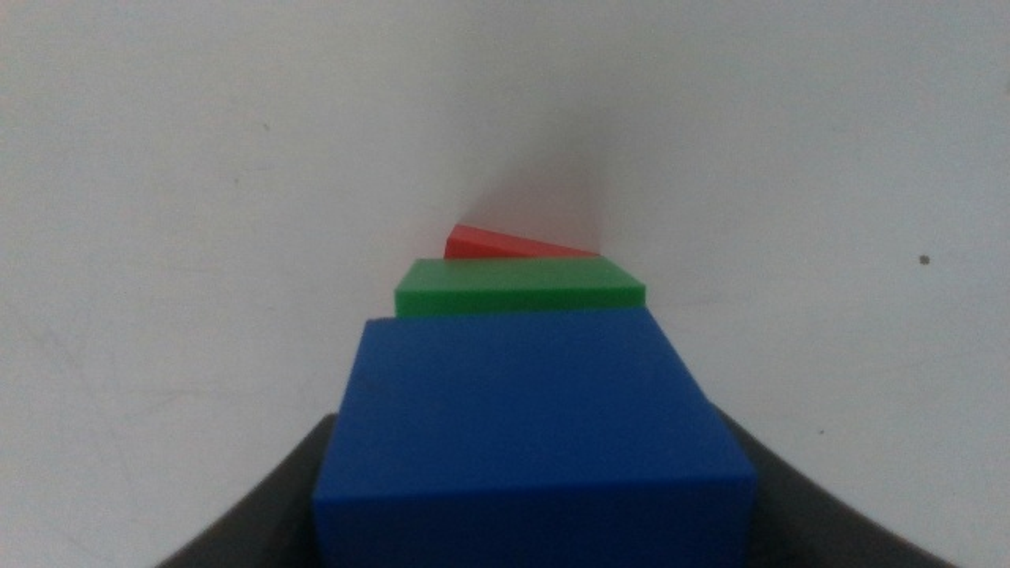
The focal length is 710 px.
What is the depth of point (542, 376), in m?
0.136
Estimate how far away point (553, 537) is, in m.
0.107
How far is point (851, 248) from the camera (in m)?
0.239
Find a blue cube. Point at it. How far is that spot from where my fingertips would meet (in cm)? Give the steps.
Where the fingertips would meet: at (535, 459), depth: about 11.9 cm
Blue cube: at (529, 426), depth: about 11.8 cm
Forward = object depth - fingertip depth = 11.8 - 11.9 = -0.1 cm
Right of the fingertips: about -0.1 cm
Down from the fingertips: about -0.5 cm
Total distance = sqrt(forward^2 + right^2 + down^2) = sqrt((-0.1)^2 + (-0.1)^2 + (-0.5)^2) = 0.5 cm
